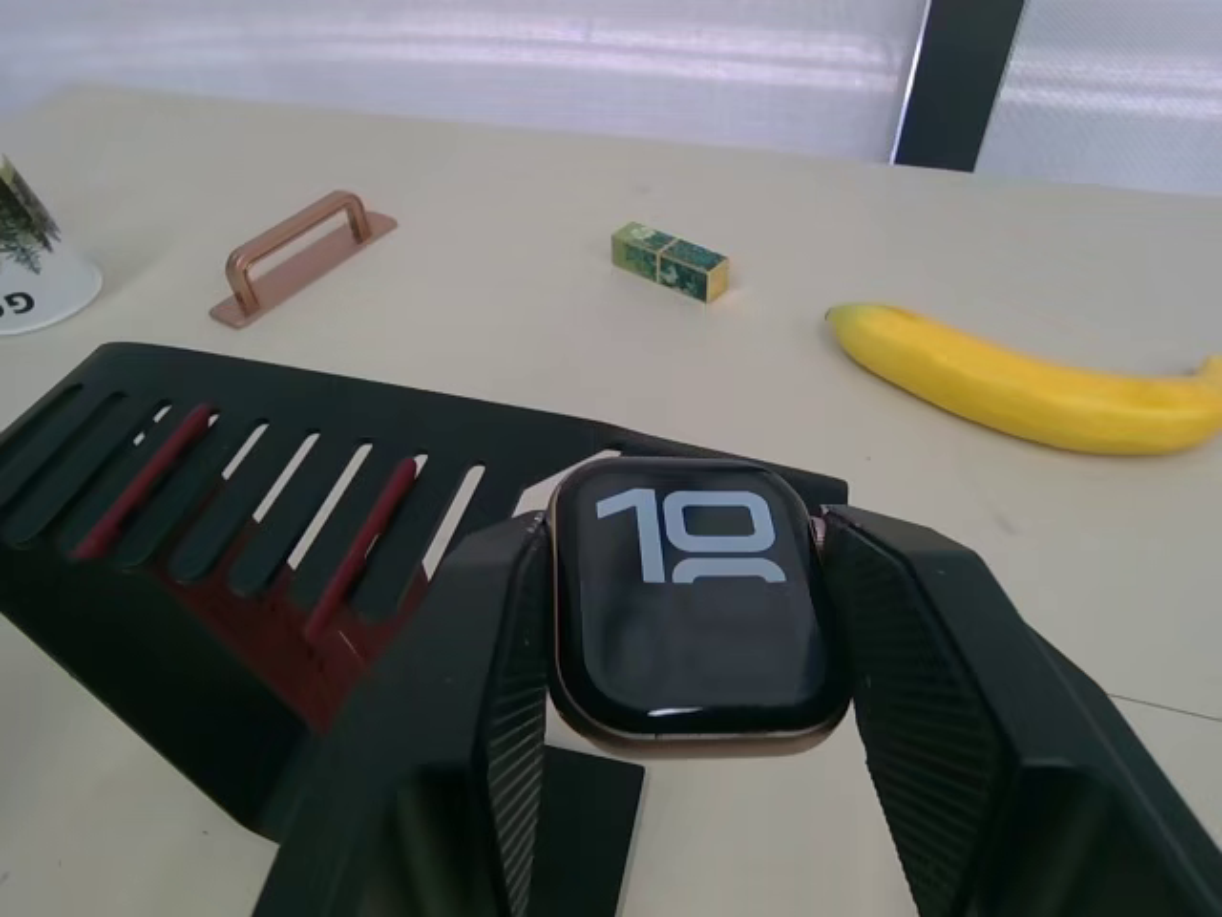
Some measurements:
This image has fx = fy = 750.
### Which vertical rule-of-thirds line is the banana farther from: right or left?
left

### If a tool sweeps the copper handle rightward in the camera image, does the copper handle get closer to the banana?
yes

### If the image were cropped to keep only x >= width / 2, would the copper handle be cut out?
yes

